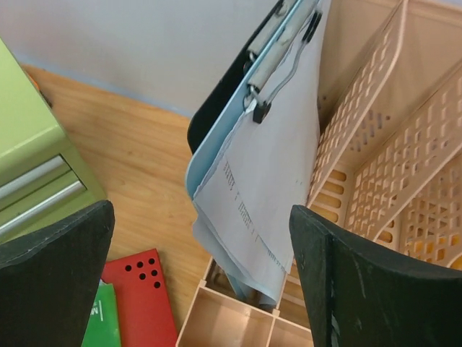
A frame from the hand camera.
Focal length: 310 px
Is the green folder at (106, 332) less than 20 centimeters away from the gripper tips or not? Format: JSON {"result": false}
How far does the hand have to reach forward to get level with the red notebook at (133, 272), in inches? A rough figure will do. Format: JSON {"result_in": 3}
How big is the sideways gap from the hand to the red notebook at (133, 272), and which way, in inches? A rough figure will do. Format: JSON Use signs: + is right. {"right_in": -4}
